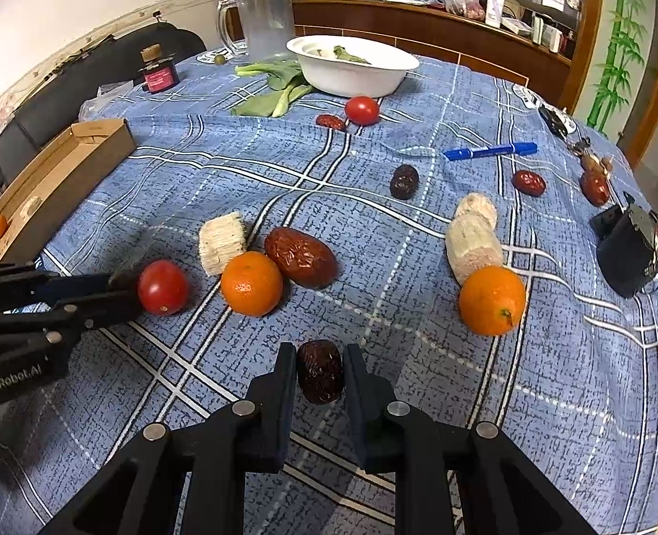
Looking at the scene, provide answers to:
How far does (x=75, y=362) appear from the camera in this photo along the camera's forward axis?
0.128 metres

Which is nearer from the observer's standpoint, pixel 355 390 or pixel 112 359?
pixel 355 390

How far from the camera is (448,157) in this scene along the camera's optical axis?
22.4 cm

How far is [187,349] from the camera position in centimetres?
13.9

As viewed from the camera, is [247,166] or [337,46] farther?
[337,46]

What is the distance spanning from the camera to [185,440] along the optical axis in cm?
6.1

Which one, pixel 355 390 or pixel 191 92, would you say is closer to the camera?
pixel 355 390

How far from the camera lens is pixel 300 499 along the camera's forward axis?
9.8cm

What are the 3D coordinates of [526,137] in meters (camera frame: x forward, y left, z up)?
(0.259, -0.230, 0.150)

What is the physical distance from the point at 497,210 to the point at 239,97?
1.012 feet

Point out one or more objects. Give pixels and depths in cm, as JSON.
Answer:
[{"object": "dark red date", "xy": [319, 378], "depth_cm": 11.2}, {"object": "blue checked tablecloth", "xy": [436, 383], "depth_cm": 12.7}, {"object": "pale cut cylinder", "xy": [223, 243], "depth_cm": 14.8}, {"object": "big date", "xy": [302, 257], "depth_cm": 14.5}, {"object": "tomato", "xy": [163, 287], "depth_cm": 13.4}]

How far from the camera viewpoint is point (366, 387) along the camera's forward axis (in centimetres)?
8.7

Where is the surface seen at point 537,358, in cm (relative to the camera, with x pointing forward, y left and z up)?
(12.9, -11.9, -5.0)

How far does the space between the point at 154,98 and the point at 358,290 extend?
45.7 centimetres

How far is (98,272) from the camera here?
0.546ft

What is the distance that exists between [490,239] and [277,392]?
0.414ft

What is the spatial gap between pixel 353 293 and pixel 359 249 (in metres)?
0.030

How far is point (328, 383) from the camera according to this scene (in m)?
0.112
